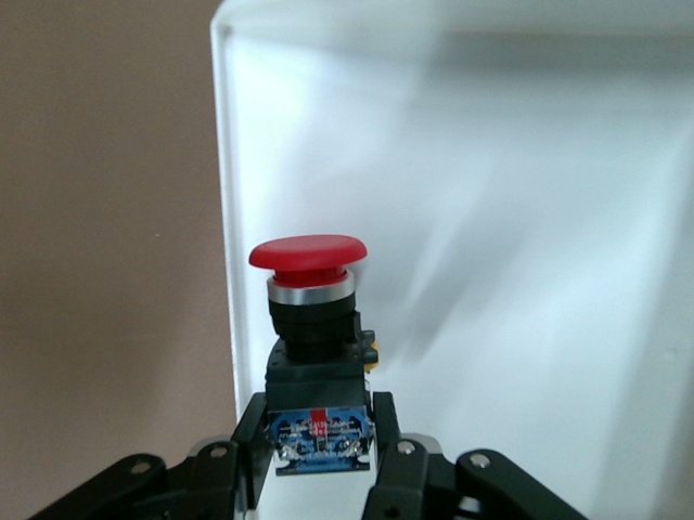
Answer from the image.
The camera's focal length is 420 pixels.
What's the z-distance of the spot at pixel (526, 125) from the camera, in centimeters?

20.5

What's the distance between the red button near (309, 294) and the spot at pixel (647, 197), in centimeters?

18.5

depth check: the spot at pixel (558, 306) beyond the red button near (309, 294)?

yes

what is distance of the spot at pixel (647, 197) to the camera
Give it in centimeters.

21.1

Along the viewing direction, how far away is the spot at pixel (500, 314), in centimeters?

23.2

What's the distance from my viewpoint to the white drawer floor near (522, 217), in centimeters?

21.7

